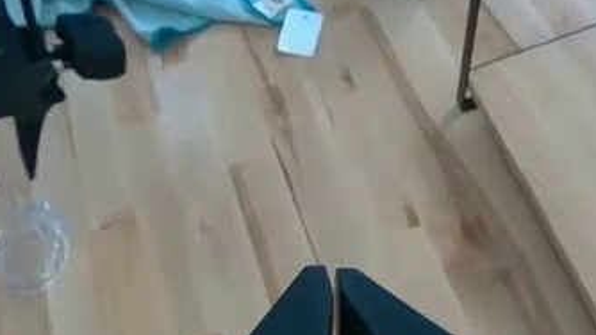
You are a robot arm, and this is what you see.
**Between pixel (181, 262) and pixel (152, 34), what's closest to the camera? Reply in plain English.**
Between pixel (181, 262) and pixel (152, 34), the one more in the foreground is pixel (181, 262).

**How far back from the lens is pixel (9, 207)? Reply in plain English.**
The scene depth at pixel (9, 207) is 52.0 centimetres.

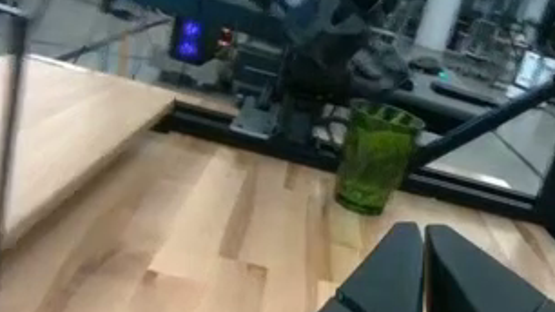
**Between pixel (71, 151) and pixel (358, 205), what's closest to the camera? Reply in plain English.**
Between pixel (71, 151) and pixel (358, 205), the one more in the foreground is pixel (71, 151).

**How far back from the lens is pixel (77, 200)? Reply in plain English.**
The scene depth at pixel (77, 200) is 61.3 centimetres.

